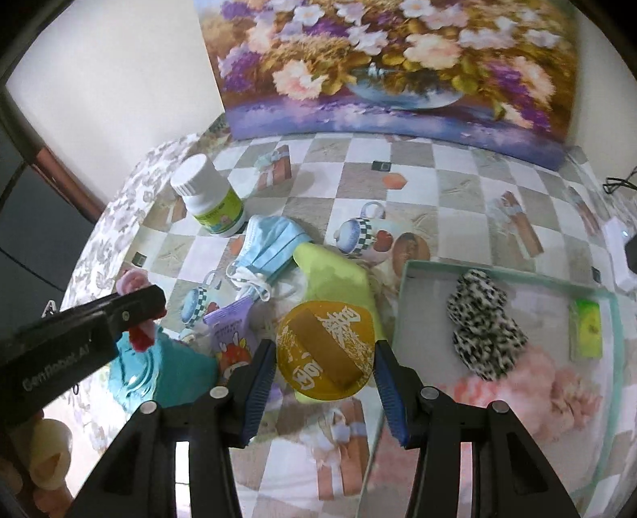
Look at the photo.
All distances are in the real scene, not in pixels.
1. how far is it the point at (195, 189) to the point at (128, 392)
20.7 centimeters.
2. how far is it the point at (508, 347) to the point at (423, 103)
33.4 centimeters.
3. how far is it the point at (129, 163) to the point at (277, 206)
79.9 centimeters.
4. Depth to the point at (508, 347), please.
13.4 centimeters.
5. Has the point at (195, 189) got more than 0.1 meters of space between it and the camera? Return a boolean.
True
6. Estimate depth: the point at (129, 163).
67.8 centimeters.
